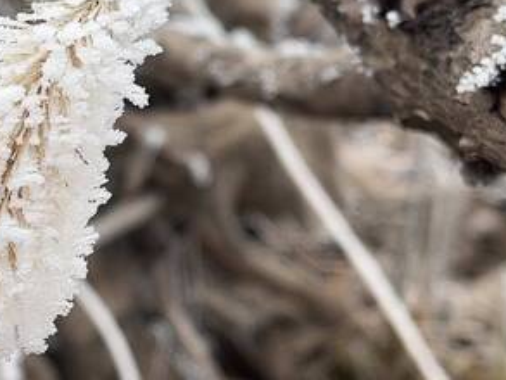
the thin branch located at (273, 75) - width (cm): 1.1
the thin branch located at (273, 75) depth value (cm): 25.7
